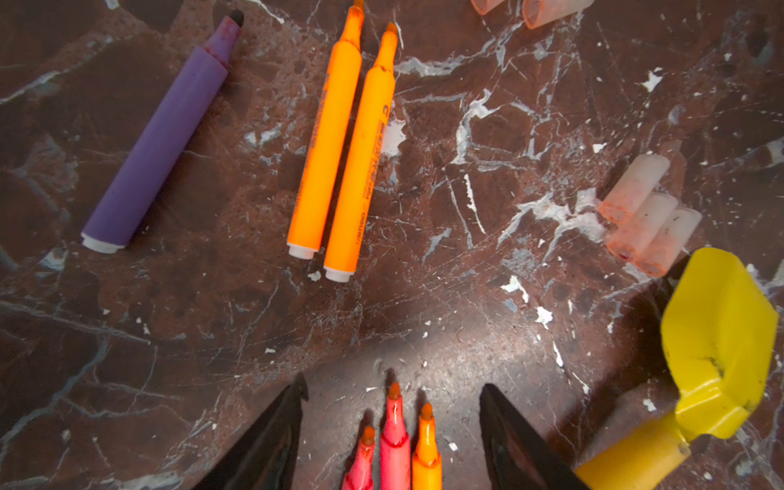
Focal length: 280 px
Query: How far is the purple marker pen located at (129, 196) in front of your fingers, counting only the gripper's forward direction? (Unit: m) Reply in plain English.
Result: Projected onto the approach axis, the distance from the fingertips to the purple marker pen located at (129, 196) comes to 0.060 metres.
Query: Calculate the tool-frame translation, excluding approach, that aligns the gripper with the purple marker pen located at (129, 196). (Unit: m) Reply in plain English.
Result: The in-plane displacement from the gripper axis to the purple marker pen located at (129, 196) amounts to 0.116 metres left and 0.050 metres up.
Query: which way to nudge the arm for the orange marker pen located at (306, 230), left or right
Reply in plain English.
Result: Relative to my fingers, the orange marker pen located at (306, 230) is on my left.
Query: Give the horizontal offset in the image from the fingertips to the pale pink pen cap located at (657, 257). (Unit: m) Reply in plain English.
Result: Measured left/right from the fingertips, the pale pink pen cap located at (657, 257) sits 0.145 metres right.
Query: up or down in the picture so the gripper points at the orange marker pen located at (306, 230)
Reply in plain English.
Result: As shown by the wrist cam, the gripper reaches the orange marker pen located at (306, 230) in aim by moving up.
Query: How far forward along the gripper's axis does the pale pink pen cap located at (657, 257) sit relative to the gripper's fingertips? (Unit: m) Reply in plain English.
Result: The fingertips would draw even with the pale pink pen cap located at (657, 257) after a forward move of 0.066 metres.
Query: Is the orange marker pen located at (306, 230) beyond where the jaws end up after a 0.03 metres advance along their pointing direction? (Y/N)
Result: Y
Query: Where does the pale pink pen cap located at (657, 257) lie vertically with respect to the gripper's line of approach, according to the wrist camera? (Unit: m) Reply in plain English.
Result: To line the gripper up with the pale pink pen cap located at (657, 257) in its own frame, it must move 0.015 metres up.
